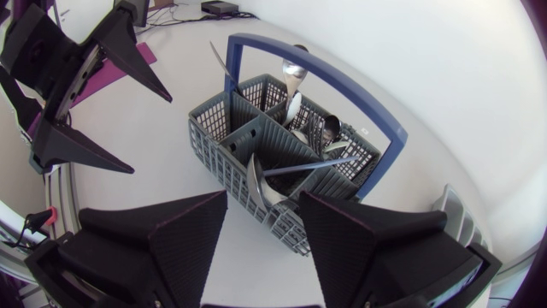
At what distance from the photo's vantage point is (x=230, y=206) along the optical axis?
28.6 cm

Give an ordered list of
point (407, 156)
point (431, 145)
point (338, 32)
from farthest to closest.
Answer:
point (338, 32), point (431, 145), point (407, 156)

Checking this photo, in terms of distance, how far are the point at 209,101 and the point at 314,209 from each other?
206 mm

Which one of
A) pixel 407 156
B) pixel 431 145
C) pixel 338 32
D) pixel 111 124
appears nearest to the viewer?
pixel 111 124

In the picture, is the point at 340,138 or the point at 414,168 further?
the point at 414,168

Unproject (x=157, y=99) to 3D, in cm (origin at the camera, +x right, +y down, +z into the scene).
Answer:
(-26.4, -10.9, 41.4)

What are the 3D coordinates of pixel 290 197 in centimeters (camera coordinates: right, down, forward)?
(2.5, 5.4, 19.2)

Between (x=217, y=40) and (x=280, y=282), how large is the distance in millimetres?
745

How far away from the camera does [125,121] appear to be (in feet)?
1.192

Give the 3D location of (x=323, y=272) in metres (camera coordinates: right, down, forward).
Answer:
(0.030, 0.067, 0.082)

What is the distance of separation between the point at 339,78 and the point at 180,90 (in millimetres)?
414

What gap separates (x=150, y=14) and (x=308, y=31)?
106.3 cm

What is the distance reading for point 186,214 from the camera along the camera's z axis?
0.067m

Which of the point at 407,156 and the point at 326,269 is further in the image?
the point at 407,156

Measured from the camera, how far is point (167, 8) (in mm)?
1037

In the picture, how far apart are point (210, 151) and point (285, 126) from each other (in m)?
0.112

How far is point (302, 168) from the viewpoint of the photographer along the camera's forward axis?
0.219 metres

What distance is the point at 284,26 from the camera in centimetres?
78.3

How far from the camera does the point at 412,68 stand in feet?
1.492

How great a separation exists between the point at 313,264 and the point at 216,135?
25.3 centimetres

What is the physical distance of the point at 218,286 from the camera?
0.688 ft

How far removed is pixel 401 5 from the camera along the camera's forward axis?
36.7 centimetres

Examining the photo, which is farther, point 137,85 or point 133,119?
point 137,85
